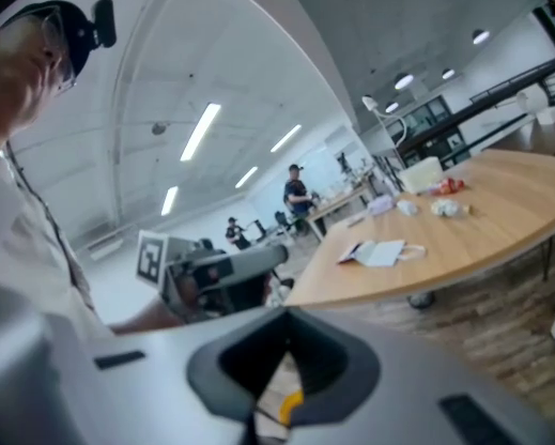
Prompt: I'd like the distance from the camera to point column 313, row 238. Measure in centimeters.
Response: 401.0 centimeters.

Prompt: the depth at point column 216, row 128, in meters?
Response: 3.616 meters.

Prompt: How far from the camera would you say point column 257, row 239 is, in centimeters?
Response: 403.4 centimeters.

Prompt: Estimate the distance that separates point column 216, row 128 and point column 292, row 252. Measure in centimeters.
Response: 368.2 centimeters.

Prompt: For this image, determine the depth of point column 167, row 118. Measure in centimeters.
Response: 236.6 centimeters.

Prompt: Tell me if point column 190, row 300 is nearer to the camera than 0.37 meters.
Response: Yes.

